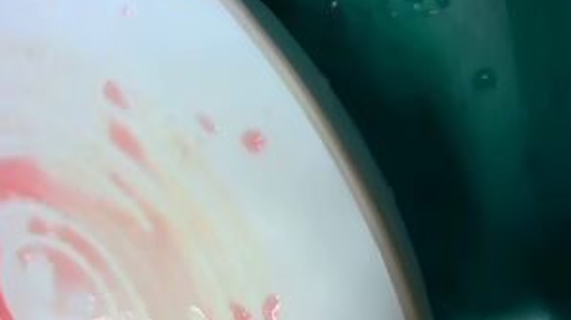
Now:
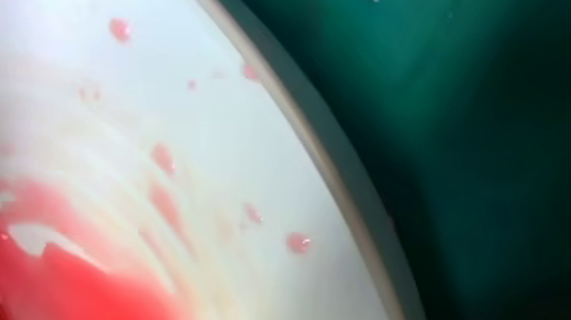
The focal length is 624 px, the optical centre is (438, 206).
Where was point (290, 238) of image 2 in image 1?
moved
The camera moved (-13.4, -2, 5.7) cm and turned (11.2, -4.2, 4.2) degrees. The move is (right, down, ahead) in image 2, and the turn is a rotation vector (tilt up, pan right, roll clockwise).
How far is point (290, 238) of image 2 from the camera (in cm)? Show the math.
Same point in image 1: it moved, so can't triangulate
Depth by eye ≈ 10.0 cm
